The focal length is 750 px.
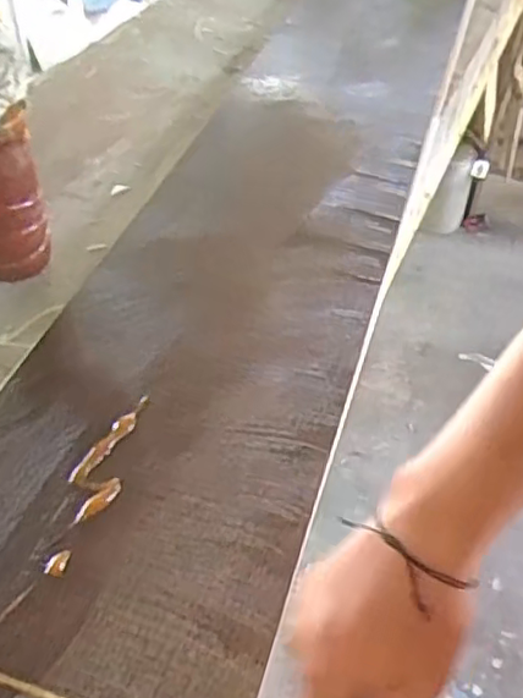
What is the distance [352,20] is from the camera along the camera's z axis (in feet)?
4.467

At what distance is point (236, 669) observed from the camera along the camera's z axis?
0.470 metres

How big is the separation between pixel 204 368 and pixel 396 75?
2.392 ft

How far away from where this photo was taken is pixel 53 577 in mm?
521

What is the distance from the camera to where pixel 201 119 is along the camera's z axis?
1128mm

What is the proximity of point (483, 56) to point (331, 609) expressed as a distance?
1318 millimetres

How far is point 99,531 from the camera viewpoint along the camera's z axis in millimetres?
553

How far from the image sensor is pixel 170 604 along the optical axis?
1.661ft

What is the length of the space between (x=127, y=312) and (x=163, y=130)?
446 mm

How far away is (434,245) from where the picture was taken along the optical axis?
220.3 cm

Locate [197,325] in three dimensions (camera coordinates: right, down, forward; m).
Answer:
(-0.062, -0.022, 0.726)

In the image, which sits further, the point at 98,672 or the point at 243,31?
the point at 243,31

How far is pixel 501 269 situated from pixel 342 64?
1.078 meters

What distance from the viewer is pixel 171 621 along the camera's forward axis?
49.6cm

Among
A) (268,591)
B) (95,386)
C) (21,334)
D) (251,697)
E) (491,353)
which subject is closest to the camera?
(251,697)

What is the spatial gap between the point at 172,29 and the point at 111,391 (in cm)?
87.2

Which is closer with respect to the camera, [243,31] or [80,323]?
[80,323]

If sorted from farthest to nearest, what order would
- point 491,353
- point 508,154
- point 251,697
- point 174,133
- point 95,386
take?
1. point 508,154
2. point 491,353
3. point 174,133
4. point 95,386
5. point 251,697

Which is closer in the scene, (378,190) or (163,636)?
(163,636)

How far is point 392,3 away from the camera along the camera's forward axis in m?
1.435

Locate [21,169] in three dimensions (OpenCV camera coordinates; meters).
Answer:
(-0.233, -0.173, 0.739)

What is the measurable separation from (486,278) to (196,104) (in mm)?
1205

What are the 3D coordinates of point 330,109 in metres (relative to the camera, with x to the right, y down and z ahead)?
(0.099, -0.343, 1.115)
